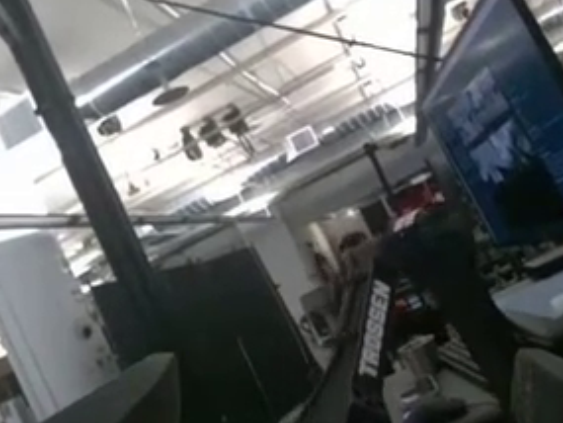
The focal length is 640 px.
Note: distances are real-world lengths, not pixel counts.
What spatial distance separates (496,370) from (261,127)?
4549 mm

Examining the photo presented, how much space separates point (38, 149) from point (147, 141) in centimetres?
117.8

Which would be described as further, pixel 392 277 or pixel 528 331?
pixel 528 331

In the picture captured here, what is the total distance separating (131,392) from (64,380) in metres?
4.677

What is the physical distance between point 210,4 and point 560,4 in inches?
103.07

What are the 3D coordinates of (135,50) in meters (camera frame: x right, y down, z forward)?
(-0.868, -0.948, 3.905)

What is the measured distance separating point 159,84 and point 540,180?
3.177 meters

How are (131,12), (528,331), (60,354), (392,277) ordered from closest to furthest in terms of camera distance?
(392,277), (528,331), (131,12), (60,354)

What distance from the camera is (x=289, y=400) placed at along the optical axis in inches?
199.19

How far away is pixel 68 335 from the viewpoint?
454.8 centimetres

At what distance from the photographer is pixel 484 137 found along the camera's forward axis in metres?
1.315

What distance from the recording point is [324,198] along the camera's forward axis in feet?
16.622

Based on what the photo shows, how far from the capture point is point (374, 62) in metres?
5.017

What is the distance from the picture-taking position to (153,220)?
510.3 cm

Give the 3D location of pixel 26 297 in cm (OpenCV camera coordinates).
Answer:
(-176.2, 59.8, 440.5)

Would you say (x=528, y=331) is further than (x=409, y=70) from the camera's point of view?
No

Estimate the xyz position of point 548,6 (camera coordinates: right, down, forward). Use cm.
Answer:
(195.4, -148.9, 480.4)

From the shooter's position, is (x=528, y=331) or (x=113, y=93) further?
(x=113, y=93)

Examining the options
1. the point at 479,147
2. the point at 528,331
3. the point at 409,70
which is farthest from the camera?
the point at 409,70

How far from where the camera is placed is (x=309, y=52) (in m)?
5.042

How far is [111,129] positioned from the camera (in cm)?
462.2

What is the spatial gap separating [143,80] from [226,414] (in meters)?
3.468

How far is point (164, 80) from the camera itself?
3999mm
